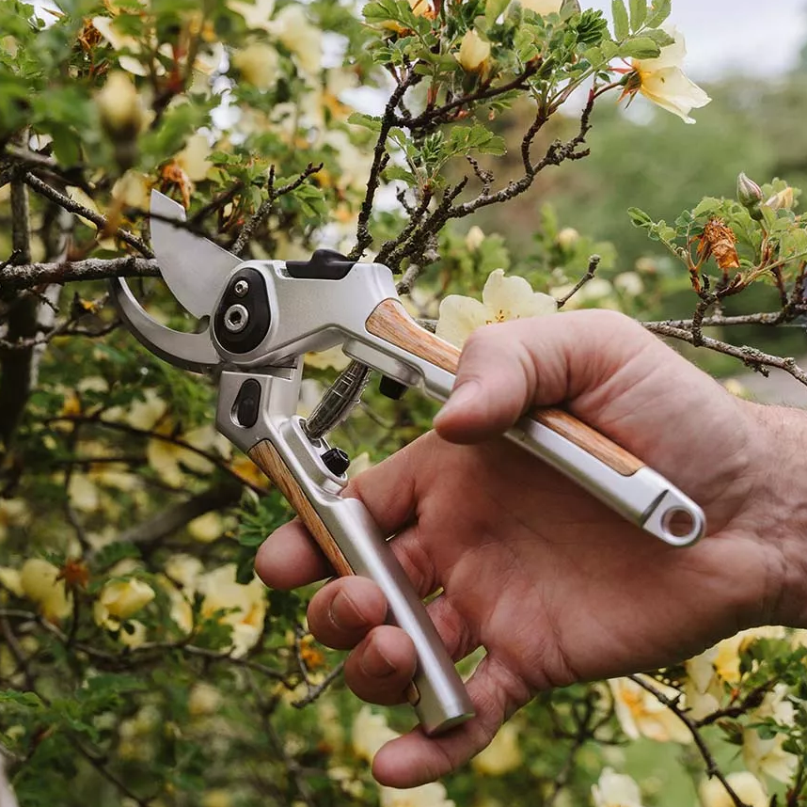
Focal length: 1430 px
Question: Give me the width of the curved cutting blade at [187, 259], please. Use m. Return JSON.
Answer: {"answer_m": 0.020}

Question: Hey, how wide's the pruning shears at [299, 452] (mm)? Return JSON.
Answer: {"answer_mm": 71}

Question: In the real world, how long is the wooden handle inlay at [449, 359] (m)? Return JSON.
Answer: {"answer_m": 0.095}

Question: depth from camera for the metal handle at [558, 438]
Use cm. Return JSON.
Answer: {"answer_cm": 42.8}

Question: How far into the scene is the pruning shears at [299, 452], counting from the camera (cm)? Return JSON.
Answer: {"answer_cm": 47.6}

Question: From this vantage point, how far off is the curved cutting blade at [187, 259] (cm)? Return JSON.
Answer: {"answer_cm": 47.9}

